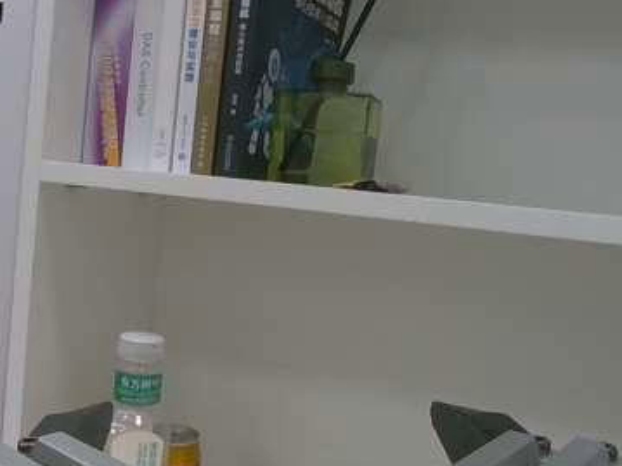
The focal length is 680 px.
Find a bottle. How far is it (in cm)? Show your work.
Position in the image: (137, 380)
Edges: (113, 401), (160, 401)
Size in the image = 160 − 113 = 47 px
True size ≈ 4.2 cm
Depth = focal length × true size / size in the image = 680 × 4.2 / 47 = 60.8 cm
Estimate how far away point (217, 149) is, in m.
0.58
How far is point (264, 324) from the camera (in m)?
0.77
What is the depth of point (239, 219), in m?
0.78
